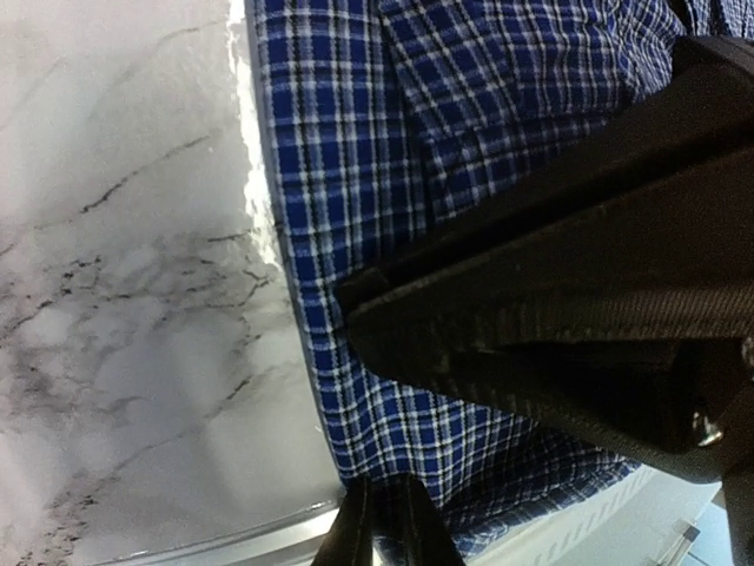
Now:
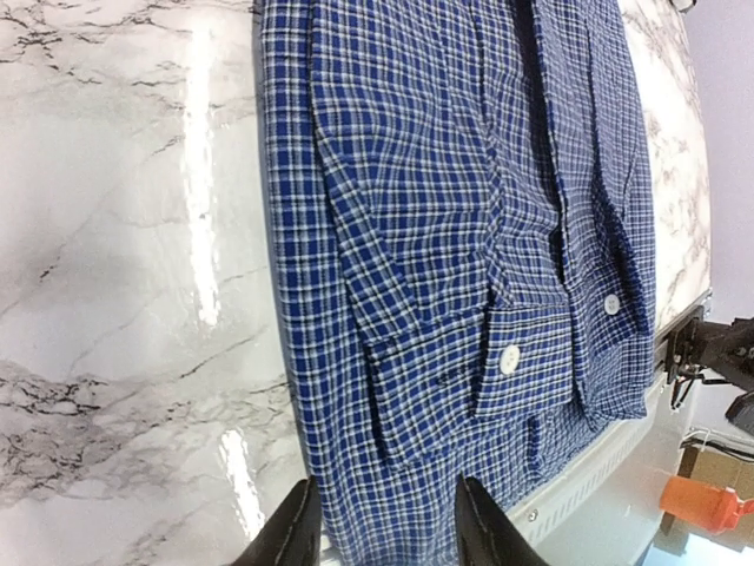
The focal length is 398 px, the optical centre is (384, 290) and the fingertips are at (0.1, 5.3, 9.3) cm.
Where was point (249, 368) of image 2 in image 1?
[203, 193]
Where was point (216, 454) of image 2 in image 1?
[154, 361]
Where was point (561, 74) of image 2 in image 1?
out of view
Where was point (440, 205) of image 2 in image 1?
out of view
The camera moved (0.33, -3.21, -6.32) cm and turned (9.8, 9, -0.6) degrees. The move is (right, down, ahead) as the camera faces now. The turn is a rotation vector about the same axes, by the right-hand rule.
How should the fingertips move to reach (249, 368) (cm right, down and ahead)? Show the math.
In image 1: (203, 193)
Lens distortion: noticeable, but triangulation still works here
With the camera's turn undone = (203, 193) rotated by (-9.8, -9, 0.6) degrees = (128, 255)
Disparity in x = 128 - 249 = -121 px
Pixels from centre = 128 - 384 = -256 px
Depth = (focal length × move right - pixels from centre × move ahead) / disparity = (398 × 0.33 - (-256) × (-6.32)) / (-121) = (131.34 - 1617.92) / (-121) = -1486.58 / (-121) = 12.3 cm
Right of the camera ≈ -4.4 cm
Down from the camera ≈ 2.5 cm
Offset = (right, down, depth) - fingertips = (-4.4, 2.5, 12.3) - (0.1, 5.3, 9.3) = (-4.5, -2.8, 3.0) cm
If I closed now, would that point be between the fingertips? no
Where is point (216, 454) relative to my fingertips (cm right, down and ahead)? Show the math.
In image 1: (154, 361)
Lens distortion: noticeable, but triangulation still works here
With the camera's turn undone = (154, 361) rotated by (-9.8, -9, 0.6) degrees = (45, 444)
Disparity in x = 45 - 216 = -171 px
Pixels from centre = 45 - 384 = -339 px
Depth = (focal length × move right - pixels from centre × move ahead) / disparity = (398 × 0.33 - (-339) × (-6.32)) / (-171) = (131.34 - 2142.48) / (-171) = -2011.14 / (-171) = 11.8 cm
Right of the camera ≈ -5.7 cm
Down from the camera ≈ 5.5 cm
Offset = (right, down, depth) - fingertips = (-5.7, 5.5, 11.8) - (0.1, 5.3, 9.3) = (-5.8, 0.2, 2.5) cm
If I closed now, would that point be between the fingertips? no
